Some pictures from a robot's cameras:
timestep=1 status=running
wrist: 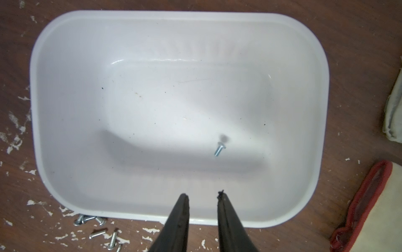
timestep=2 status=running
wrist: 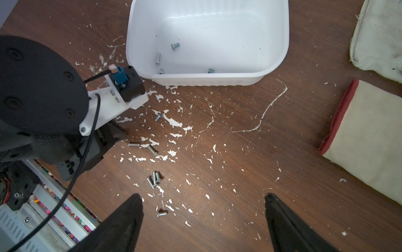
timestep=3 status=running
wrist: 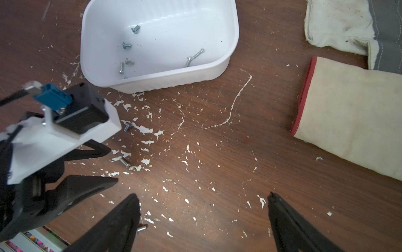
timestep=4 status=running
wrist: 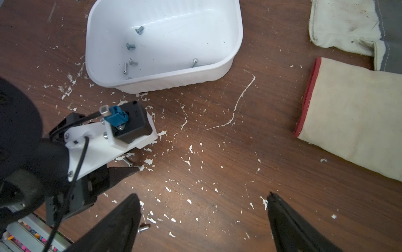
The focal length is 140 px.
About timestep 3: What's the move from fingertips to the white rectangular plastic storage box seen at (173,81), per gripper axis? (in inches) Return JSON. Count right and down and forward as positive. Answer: {"right_in": -1.9, "down_in": -1.6, "forward_in": 6.7}
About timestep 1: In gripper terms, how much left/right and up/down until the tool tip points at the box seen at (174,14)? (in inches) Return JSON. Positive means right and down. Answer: {"right_in": -0.9, "down_in": -4.3}
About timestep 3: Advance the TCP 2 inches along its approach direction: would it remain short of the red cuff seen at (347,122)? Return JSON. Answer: {"answer": true}
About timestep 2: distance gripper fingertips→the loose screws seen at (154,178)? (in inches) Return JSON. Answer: {"answer_in": 7.4}
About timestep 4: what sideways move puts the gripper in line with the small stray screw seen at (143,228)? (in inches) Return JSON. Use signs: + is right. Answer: {"right_in": -3.8}
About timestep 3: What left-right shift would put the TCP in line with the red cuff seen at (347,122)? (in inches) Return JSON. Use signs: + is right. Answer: {"right_in": 8.1}
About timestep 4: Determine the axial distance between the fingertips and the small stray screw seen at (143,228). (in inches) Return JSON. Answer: {"answer_in": 2.8}
